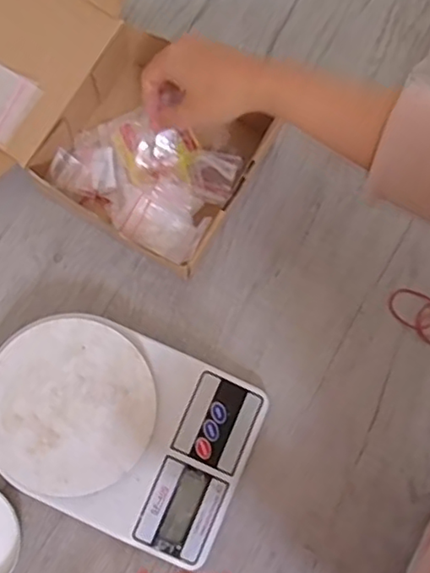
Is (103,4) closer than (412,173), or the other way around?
(412,173)

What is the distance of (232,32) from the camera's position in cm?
58.0

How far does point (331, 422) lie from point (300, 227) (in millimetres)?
171

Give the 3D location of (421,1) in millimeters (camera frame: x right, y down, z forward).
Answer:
(191, -268, 591)

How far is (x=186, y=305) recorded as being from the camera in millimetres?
519

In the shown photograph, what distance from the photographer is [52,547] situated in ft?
1.535

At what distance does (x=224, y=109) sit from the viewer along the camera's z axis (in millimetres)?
441

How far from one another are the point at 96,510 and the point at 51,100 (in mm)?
334

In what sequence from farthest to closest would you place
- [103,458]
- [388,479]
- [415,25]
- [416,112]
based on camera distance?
[415,25] → [388,479] → [103,458] → [416,112]

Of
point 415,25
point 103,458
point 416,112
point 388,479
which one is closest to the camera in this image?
point 416,112

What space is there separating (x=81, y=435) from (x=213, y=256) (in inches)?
7.49

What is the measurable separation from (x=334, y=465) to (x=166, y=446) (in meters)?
0.141

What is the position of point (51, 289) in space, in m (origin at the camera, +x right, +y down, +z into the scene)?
(-0.143, 0.003, 0.510)

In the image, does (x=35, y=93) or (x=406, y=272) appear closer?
(x=35, y=93)

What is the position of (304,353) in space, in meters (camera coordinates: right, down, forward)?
(0.074, 0.057, 0.517)

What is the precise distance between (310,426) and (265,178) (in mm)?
221

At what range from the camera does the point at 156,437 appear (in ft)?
1.532

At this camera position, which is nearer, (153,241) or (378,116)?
(378,116)

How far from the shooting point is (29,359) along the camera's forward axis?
0.460 meters

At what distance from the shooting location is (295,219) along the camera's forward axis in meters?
0.547

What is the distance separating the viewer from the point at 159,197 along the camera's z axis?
51.3 centimetres

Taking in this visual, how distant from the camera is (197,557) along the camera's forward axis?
0.463m

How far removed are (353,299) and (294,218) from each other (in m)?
0.088
